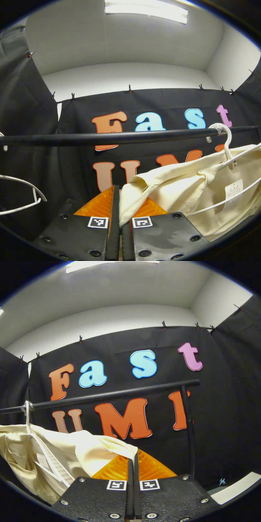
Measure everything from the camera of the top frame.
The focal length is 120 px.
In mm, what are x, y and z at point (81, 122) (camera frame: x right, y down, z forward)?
(-387, -71, 857)

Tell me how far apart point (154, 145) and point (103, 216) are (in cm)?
68.9

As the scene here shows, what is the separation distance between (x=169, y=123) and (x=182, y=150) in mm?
235

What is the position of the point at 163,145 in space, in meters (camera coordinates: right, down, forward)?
(0.216, 0.112, 0.723)

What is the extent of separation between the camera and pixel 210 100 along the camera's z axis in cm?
84.4

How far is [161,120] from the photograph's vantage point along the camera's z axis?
810mm

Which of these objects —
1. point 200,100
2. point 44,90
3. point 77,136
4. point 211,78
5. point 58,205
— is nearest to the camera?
point 77,136

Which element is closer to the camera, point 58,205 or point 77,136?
point 77,136

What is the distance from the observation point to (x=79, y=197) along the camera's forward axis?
627 millimetres

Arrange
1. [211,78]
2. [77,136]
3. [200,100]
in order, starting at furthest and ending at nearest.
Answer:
1. [211,78]
2. [200,100]
3. [77,136]

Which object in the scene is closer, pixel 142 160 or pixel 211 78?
pixel 142 160

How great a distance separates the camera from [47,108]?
702 millimetres

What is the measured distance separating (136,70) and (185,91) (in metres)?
1.067

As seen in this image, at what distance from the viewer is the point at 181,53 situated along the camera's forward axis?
1603mm

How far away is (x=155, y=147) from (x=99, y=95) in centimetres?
69.4

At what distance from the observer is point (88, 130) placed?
2.700 feet

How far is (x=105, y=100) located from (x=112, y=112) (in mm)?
164

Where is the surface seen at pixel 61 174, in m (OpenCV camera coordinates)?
(-0.467, 0.342, 0.640)

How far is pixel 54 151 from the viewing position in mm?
679

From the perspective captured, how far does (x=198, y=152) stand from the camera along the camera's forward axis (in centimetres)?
68.9

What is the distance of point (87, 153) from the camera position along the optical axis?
749 millimetres

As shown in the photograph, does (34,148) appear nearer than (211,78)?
Yes

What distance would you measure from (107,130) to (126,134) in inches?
26.70
